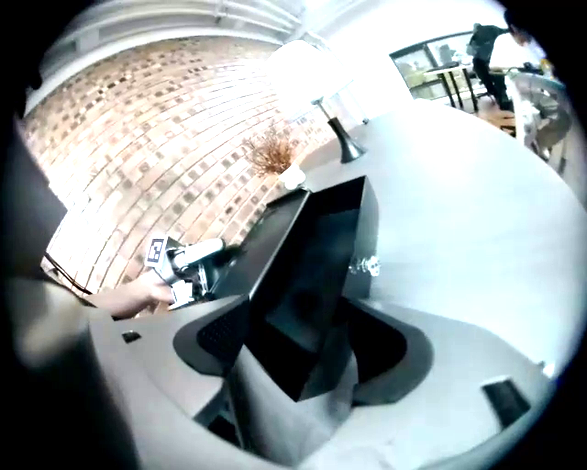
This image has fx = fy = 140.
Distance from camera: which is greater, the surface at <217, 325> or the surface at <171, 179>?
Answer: the surface at <171, 179>
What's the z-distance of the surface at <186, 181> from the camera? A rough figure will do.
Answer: 51 centimetres
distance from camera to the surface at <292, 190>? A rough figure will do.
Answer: 58 centimetres
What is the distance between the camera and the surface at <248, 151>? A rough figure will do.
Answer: 73 centimetres
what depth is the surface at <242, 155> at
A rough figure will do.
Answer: 70 centimetres
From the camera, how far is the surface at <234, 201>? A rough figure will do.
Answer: 66 centimetres
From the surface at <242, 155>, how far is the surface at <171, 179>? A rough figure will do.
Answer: 40 centimetres
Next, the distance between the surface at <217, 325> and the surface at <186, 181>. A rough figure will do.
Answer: 69 centimetres
